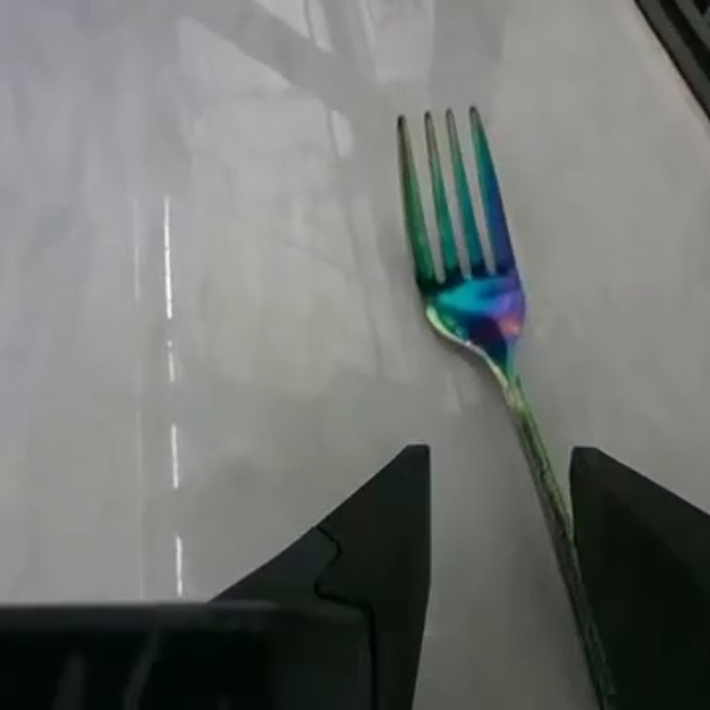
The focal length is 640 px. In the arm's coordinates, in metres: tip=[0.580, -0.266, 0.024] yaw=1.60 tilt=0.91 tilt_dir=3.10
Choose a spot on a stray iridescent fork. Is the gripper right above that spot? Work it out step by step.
Stray iridescent fork: at (472, 277)
Spot straight below the gripper: (496, 490)
Gap right in the image ≈ -0.005 m
Gap up in the image ≈ 0.043 m
Image right, in the arm's axes = (cos(yaw), sin(yaw)) = (cos(1.60), sin(1.60)) = (-0.029, 1.000)
Image up, in the arm's axes = (-sin(yaw), cos(yaw)) = (-1.000, -0.029)
Move = gap right · image right + gap up · image up = -0.005 · (-0.029, 1.000) + 0.043 · (-1.000, -0.029) = (-0.043, -0.006) m
New position = tip + move = (0.580, -0.266) + (-0.043, -0.006) = (0.537, -0.272) m
Distance to move = √((-0.043)² + (-0.006)²) = 0.043 m
Lined up (within 0.02 m)? 0.043 ≥ 0.02, so no
